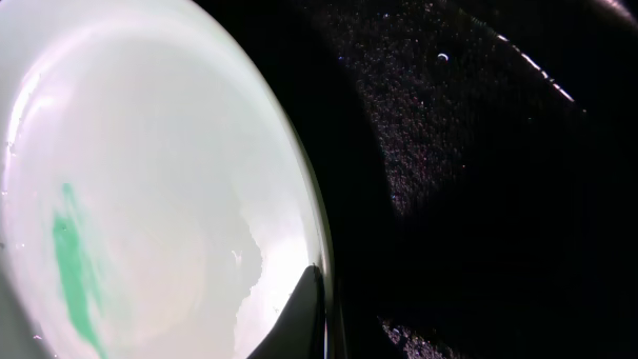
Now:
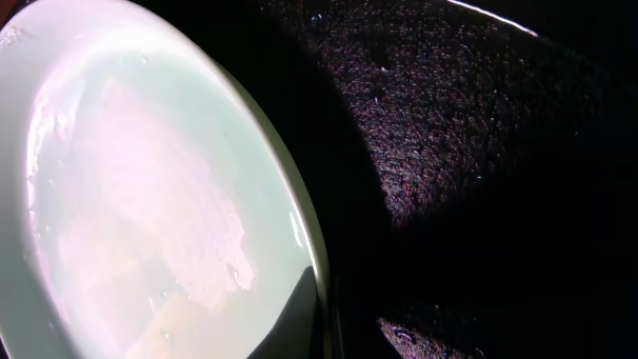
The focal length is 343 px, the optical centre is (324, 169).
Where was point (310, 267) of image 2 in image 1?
on the gripper
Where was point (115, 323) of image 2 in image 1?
out of view
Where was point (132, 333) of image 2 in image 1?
out of view
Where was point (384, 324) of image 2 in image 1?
on the gripper
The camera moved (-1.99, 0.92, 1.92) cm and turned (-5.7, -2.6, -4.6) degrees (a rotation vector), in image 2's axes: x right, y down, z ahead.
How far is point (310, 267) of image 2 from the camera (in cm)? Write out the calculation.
Match in image 1: it moves with the camera, so can't triangulate
Depth by eye ≈ 8.7 cm
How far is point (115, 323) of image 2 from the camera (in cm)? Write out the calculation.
Match in image 1: out of view, so can't triangulate
Depth by eye ≈ 13.9 cm
